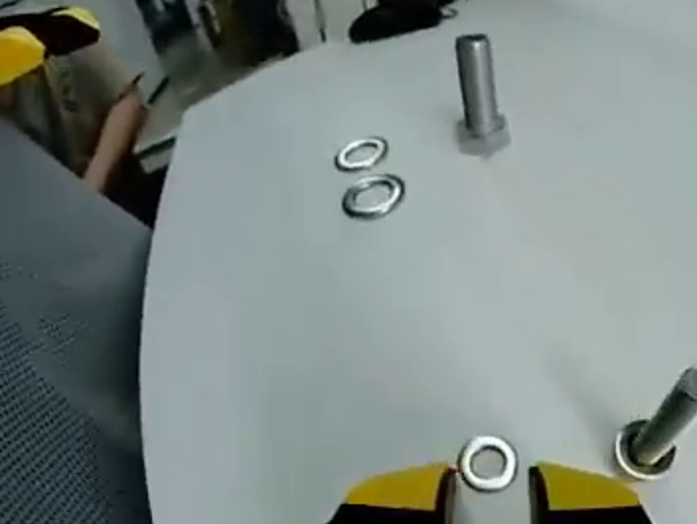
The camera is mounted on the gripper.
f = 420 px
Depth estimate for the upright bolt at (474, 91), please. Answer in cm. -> ~20.9 cm
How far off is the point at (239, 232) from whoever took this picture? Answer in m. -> ~0.257 m
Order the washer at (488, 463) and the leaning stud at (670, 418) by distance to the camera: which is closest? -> The leaning stud
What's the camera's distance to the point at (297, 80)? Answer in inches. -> ~16.9 in
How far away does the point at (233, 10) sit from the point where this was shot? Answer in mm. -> ~3381 mm
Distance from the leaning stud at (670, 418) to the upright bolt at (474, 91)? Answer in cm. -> ~19.2 cm
